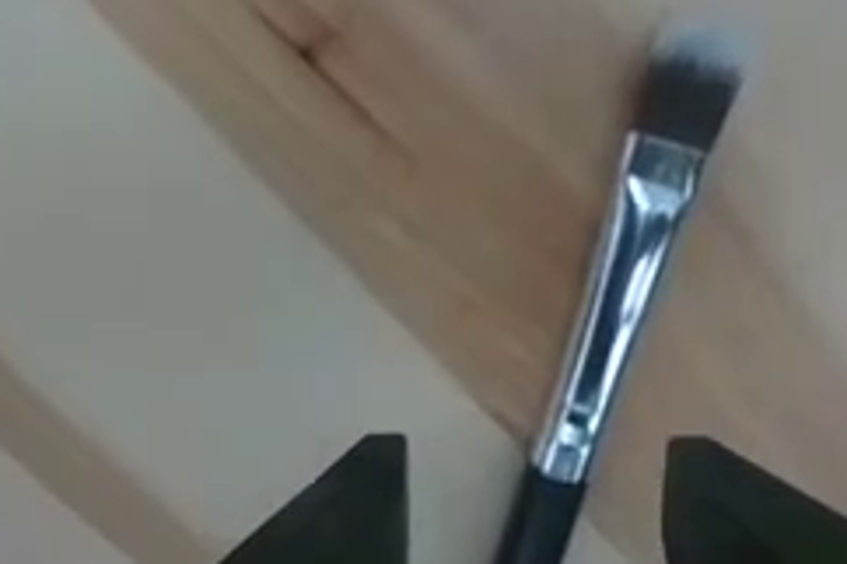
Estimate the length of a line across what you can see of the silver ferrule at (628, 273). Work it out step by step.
Real size ≈ 4.1 cm
Edge pixels: (566, 480), (668, 141)
Size in the image = √((668 - 566)² + (480 - 141)²) = 354 px
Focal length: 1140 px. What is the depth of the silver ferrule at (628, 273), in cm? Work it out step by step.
Distance = focal length × real size / size in the image = 1140 × 4.1 / 354 = 13.2 cm
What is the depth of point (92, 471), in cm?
12.8
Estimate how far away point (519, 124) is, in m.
0.12
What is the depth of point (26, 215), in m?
0.12
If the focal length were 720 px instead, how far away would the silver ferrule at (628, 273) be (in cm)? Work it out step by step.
Distance = focal length × real size / size in the image = 720 × 4.1 / 354 = 8.3 cm
